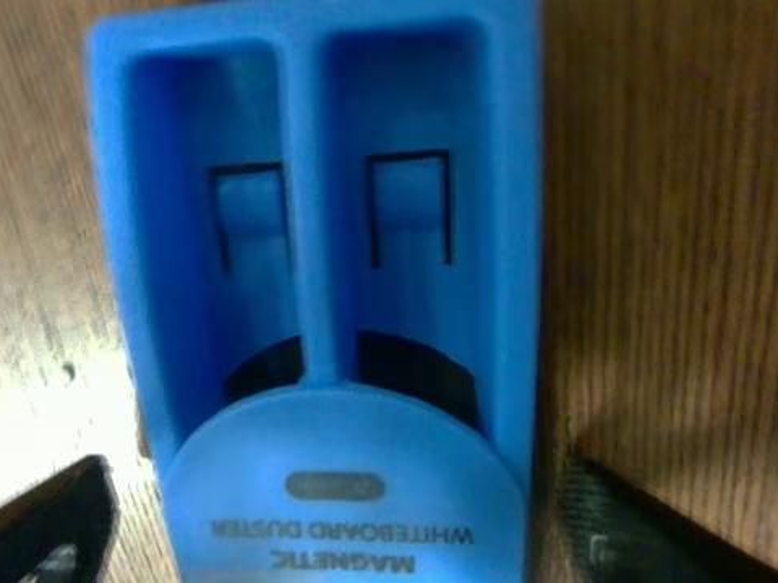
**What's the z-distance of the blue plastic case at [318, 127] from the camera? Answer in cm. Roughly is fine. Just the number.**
6

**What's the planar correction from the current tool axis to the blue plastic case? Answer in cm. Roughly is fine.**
left: 0; up: 6

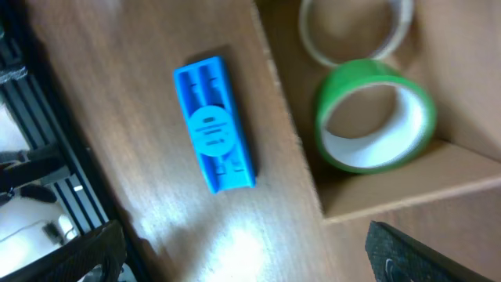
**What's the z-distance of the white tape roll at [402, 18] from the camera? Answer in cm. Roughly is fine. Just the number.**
22

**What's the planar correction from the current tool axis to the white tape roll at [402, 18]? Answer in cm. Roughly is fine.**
right: 13; up: 8

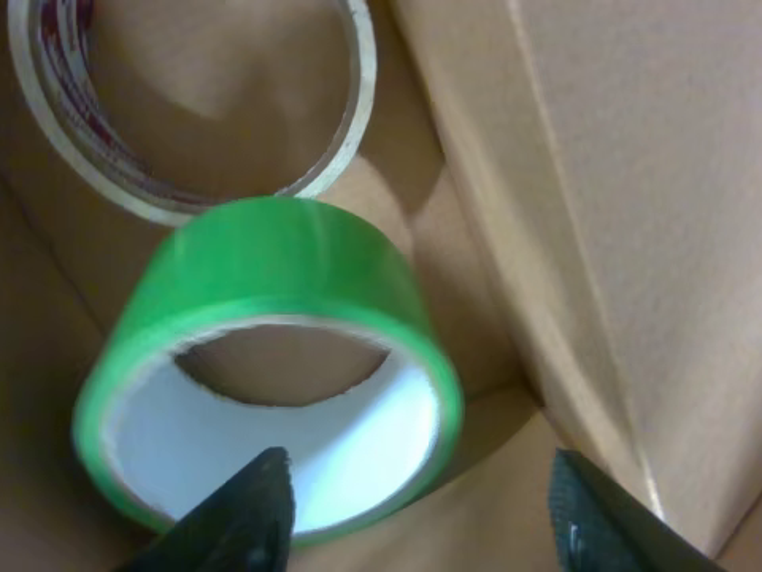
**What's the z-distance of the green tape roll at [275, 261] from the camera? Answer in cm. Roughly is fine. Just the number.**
11

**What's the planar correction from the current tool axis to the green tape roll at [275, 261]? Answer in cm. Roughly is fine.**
left: 3; up: 3

